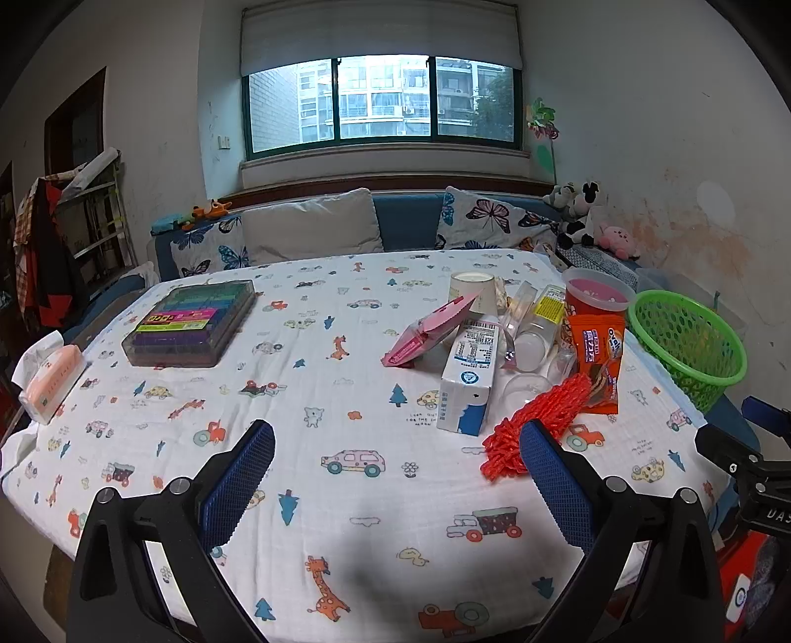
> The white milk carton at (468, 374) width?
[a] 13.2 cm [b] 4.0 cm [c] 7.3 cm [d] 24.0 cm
[b]
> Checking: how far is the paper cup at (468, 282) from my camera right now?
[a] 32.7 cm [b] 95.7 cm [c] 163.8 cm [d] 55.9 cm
[a]
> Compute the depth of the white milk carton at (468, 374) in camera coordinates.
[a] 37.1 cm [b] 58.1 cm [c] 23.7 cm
[c]
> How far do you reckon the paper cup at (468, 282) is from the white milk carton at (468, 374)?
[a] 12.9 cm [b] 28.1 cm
[a]
